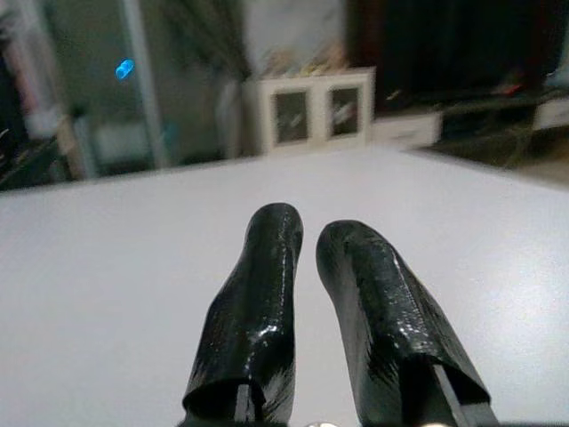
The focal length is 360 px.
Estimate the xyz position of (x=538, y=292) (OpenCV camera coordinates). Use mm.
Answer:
(185, 60, 264)

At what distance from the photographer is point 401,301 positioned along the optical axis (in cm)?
6.3

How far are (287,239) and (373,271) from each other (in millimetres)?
22

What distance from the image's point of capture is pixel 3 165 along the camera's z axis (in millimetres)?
946

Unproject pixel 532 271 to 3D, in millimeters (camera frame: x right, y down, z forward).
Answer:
(200, 50, 290)

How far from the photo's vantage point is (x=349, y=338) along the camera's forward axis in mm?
74

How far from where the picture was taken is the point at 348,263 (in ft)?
0.256

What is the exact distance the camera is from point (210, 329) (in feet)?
0.208

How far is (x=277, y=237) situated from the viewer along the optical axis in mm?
82

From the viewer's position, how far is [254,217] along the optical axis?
100mm

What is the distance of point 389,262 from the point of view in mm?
72

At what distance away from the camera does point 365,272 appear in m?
0.071

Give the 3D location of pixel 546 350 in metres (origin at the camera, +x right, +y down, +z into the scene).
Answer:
(0.152, 0.082, 0.210)
